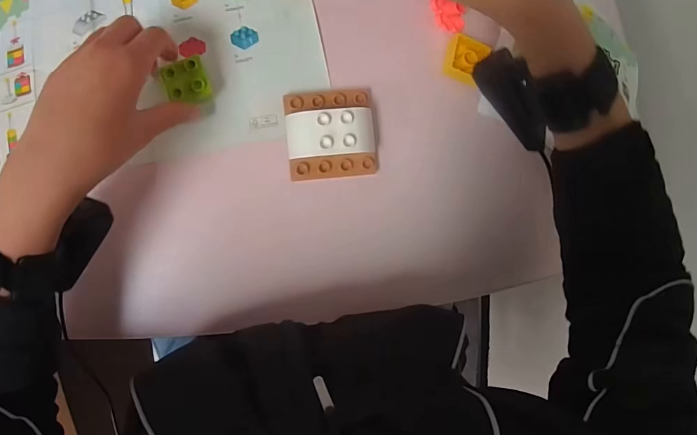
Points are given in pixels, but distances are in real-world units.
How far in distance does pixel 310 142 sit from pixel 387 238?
0.098 meters

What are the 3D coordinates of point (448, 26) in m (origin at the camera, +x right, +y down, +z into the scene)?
(0.087, -0.151, 0.321)

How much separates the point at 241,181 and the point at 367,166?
94 millimetres

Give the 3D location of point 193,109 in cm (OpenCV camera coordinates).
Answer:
(-10.7, -7.6, 28.0)

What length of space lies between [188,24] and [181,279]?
199 mm

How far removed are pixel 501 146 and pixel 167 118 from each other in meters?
0.269

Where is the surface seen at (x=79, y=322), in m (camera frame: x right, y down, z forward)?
(-0.219, 0.092, 0.300)

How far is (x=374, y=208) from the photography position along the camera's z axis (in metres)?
0.332

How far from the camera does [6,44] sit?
10.22 inches

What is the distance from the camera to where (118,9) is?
0.277 meters

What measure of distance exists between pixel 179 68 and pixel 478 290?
0.969 ft

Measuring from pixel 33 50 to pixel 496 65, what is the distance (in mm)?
358

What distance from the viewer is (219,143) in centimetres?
30.7

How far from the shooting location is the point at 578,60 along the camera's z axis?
20.3 cm

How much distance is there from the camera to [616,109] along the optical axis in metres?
0.210

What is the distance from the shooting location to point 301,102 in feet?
0.987

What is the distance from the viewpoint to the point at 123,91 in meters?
0.204

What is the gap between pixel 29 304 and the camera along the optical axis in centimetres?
19.5
